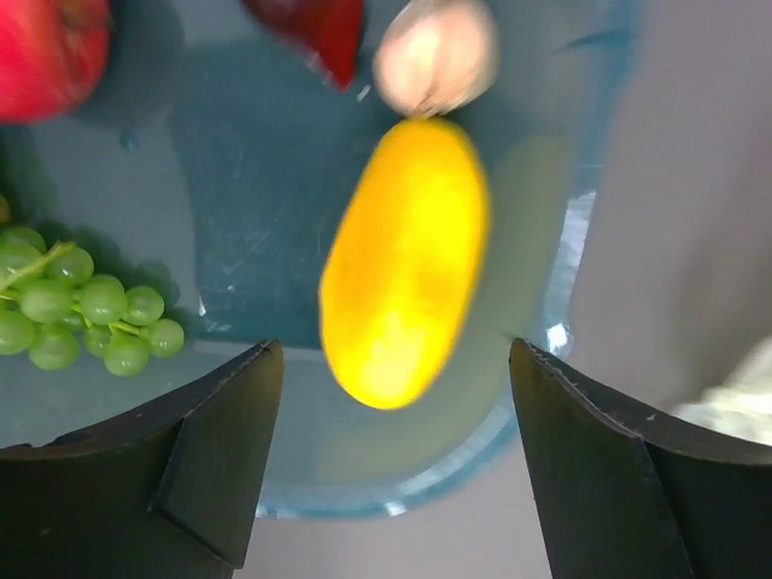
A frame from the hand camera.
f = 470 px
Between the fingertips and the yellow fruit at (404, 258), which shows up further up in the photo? The yellow fruit at (404, 258).
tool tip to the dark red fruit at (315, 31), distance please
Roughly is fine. 0.12 meters.
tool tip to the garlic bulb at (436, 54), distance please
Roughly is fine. 0.11 meters.
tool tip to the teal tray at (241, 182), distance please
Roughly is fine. 0.12 meters.
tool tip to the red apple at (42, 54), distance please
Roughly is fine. 0.15 meters.
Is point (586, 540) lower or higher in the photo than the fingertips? Lower.
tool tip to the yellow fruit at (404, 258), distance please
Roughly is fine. 0.04 meters.
